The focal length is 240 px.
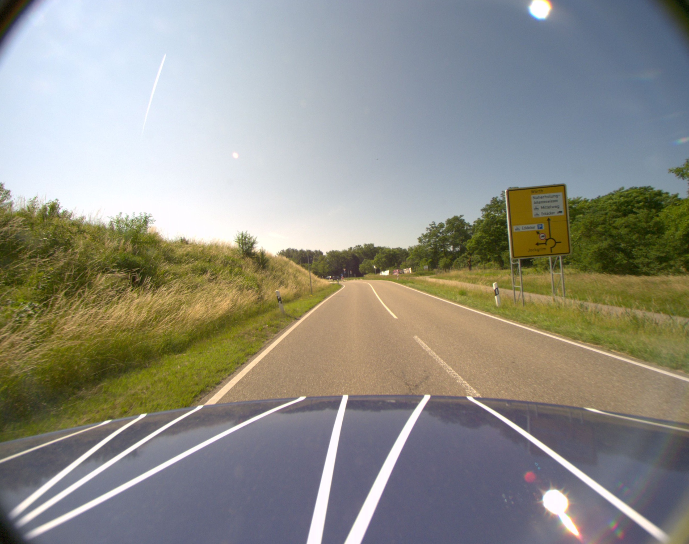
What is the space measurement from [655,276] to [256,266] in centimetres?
3116

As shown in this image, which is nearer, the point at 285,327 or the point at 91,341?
the point at 91,341

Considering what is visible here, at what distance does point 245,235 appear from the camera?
20.1 meters

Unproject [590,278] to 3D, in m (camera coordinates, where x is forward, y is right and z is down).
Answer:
(17.72, 17.94, 0.30)

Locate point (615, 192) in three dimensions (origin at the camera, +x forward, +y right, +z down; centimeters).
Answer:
(5516, 6147, -1862)

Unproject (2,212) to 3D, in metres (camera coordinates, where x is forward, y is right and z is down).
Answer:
(7.34, -10.43, -1.89)

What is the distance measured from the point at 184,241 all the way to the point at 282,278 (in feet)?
26.2

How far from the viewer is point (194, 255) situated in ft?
44.7

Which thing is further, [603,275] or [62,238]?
[603,275]

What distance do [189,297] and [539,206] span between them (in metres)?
13.4

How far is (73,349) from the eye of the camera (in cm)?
346

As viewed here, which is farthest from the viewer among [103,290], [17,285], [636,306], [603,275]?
[603,275]

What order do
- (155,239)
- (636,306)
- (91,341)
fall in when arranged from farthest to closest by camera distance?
(636,306) → (155,239) → (91,341)

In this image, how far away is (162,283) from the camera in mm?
8515

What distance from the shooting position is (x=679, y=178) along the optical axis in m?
18.5

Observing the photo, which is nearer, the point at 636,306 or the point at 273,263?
the point at 636,306

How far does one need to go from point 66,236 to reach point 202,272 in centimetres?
540

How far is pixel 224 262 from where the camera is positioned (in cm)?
1486

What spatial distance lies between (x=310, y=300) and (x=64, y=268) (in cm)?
1031

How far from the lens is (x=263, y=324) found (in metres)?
8.23

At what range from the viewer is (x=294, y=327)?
759 cm

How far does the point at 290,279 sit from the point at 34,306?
1830 cm

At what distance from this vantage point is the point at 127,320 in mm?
4544
